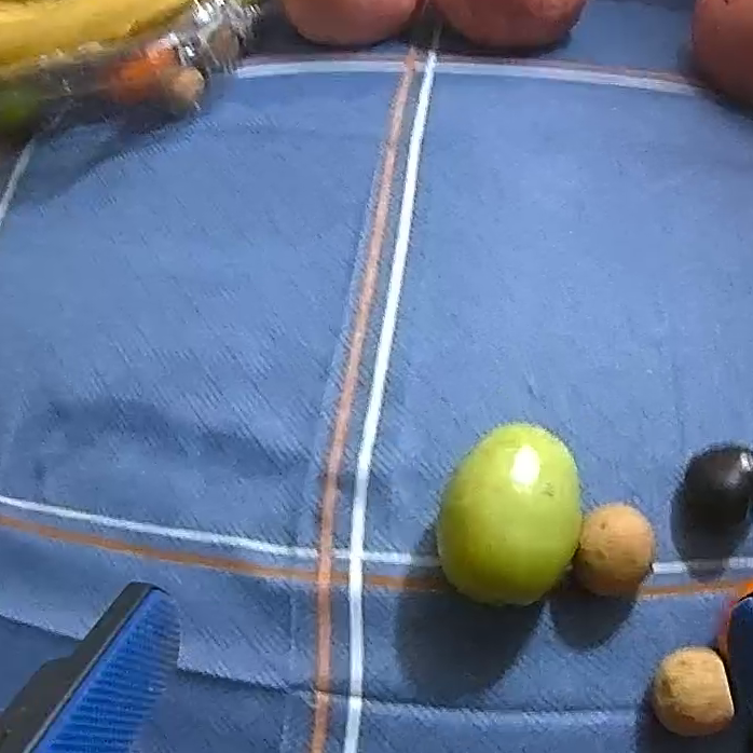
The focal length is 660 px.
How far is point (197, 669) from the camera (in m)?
0.18
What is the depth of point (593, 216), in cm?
24.8
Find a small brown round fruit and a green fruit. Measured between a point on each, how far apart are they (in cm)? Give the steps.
Small brown round fruit: at (612, 561), depth ≈ 17.3 cm
Green fruit: at (510, 503), depth ≈ 16.6 cm
Offset across the image ≈ 3.4 cm
Depth offset = 17.3 - 16.6 = 0.7 cm
Total distance = √(offset across the image² + depth offset²) = √(3.4² + 0.7²) = 3.5 cm
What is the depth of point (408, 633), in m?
0.18
